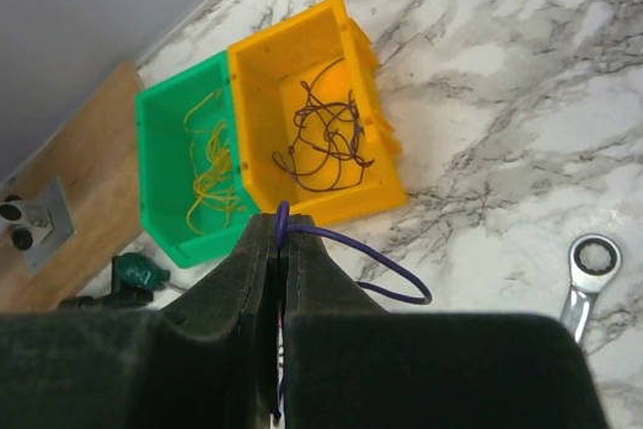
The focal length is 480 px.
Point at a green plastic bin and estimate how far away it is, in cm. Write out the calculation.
Position in the image: (162, 105)
Endpoints: (172, 78), (209, 260)
Span in pixels = sqrt((209 - 172)^2 + (260 - 78)^2) = 186 px
True span ≈ 18.3 cm
Distance from the camera = focal length * true span / span in pixels = 480 * 18.3 / 186 = 47.2 cm
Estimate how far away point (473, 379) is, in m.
0.031
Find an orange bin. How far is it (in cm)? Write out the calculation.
Position in the image: (319, 43)
Endpoints: (282, 21), (337, 220)
Span in pixels = sqrt((337 - 282)^2 + (220 - 21)^2) = 206 px
True span ≈ 18.1 cm
Distance from the camera = focal length * true span / span in pixels = 480 * 18.1 / 206 = 42.2 cm
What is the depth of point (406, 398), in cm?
3.0
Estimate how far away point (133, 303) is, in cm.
51.1
